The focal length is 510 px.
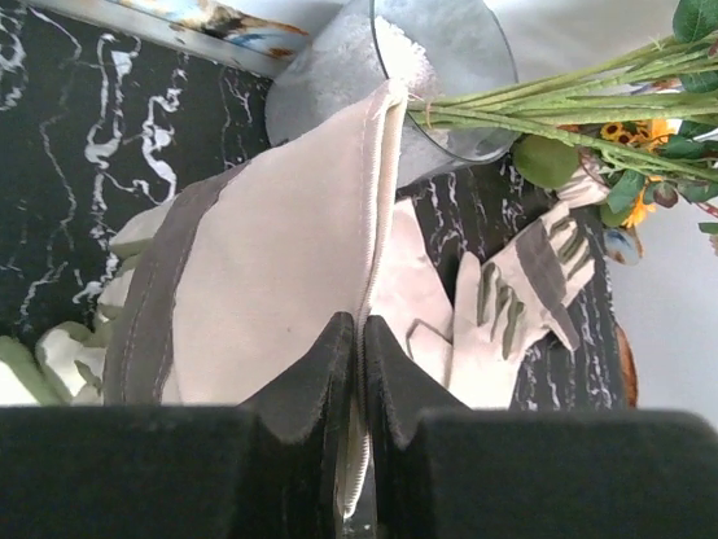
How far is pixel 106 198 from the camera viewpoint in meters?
0.363

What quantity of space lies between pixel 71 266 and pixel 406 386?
0.325 m

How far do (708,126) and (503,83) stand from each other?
15.9 centimetres

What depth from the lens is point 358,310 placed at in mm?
143

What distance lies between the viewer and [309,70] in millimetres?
394

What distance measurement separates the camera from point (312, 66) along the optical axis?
39.1cm

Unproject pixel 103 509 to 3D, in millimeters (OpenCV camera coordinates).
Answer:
(-15, 14, 30)

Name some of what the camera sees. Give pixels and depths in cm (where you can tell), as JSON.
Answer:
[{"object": "grey bucket", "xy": [403, 51], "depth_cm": 45.2}, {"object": "white glove", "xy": [268, 258]}]

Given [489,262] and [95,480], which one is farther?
[489,262]

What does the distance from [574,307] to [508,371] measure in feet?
0.692

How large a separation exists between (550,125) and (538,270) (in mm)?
323

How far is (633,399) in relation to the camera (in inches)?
34.12

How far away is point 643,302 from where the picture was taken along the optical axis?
86.4cm

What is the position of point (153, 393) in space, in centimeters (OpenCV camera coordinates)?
(-8.6, 5.2, 21.3)

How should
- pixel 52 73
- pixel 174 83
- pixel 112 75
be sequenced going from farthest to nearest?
pixel 174 83
pixel 112 75
pixel 52 73

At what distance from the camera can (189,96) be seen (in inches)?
16.31

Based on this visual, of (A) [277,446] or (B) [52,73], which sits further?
(B) [52,73]

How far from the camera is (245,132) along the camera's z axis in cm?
44.2
